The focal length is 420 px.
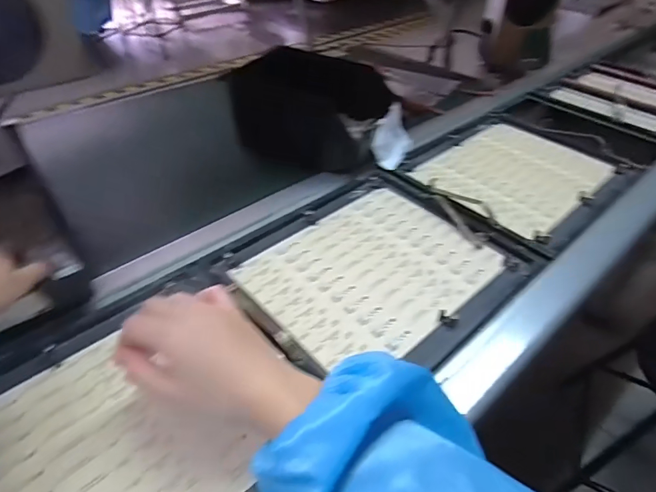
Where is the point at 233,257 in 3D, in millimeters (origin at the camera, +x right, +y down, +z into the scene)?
(-111, 13, 501)

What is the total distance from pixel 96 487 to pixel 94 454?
0.03 m

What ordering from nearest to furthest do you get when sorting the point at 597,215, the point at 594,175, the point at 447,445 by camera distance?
the point at 447,445
the point at 597,215
the point at 594,175

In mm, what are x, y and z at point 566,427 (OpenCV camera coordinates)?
(543, 411, 950)

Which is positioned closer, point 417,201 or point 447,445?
point 447,445

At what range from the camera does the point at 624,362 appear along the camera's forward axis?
986 mm

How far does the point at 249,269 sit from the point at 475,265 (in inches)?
10.44

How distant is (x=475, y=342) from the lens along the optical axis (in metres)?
0.41

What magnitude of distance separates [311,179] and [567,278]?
1.153ft

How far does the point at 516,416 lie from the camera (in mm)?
998

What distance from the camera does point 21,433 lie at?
0.35 m

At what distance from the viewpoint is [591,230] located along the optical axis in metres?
0.53

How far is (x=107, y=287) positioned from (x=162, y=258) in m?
0.07

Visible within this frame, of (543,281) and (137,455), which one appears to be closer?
(137,455)

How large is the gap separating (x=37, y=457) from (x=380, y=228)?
1.336ft

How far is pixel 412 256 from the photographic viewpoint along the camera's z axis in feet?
1.66

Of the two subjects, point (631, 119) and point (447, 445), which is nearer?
point (447, 445)

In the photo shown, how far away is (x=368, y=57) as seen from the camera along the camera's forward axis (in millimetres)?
1013

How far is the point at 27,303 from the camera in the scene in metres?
0.39

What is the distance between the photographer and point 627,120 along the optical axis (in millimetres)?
735

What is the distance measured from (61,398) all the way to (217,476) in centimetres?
16.4

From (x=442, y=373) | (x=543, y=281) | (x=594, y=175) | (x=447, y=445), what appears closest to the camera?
(x=447, y=445)

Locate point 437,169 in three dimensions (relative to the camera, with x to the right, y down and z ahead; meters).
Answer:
(0.168, -0.116, 0.640)
